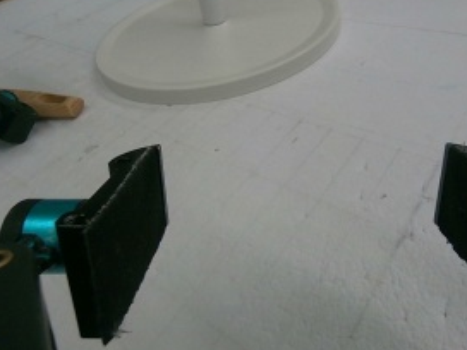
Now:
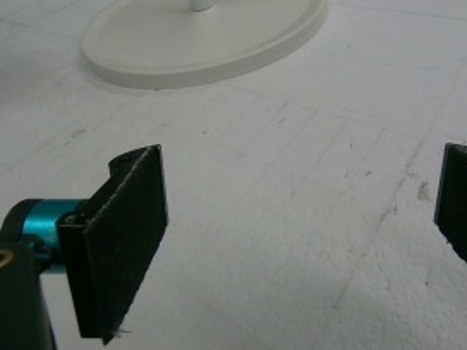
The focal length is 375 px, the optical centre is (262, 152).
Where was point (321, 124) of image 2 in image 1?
[335, 143]
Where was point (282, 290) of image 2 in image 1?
[296, 318]
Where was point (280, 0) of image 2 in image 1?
[293, 16]
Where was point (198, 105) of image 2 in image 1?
[210, 122]
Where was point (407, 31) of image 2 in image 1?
[421, 49]
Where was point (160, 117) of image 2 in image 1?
[173, 133]
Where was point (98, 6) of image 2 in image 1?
[112, 18]
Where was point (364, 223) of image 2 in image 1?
[380, 249]
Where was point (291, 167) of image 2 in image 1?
[304, 188]
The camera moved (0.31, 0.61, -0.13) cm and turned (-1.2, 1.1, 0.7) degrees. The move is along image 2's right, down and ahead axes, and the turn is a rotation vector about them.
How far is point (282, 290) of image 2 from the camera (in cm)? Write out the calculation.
Match in image 1: (296, 318)
Lens distortion: small
With the camera's turn undone = (296, 318) rotated by (1.2, -1.1, -0.7) degrees = (290, 308)
Parallax in y = 308 - 290 = 18 px
Pixels from centre = 308 - 152 = 156 px
Depth = (focal length · move down - pixels from centre · move ahead) / parallax = (375 · 0.61 - 156 · (-0.13)) / 18 = (228.75 - (-20.28)) / 18 = 249.03 / 18 = 13.8 cm
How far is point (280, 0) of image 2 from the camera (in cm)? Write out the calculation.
Match in image 1: (293, 16)
Lens distortion: small
With the camera's turn undone = (293, 16) rotated by (1.2, -1.1, -0.7) degrees = (284, 7)
Parallax in y = 7 - 0 = 7 px, too small to triangulate
Depth ≈ 30.3 cm
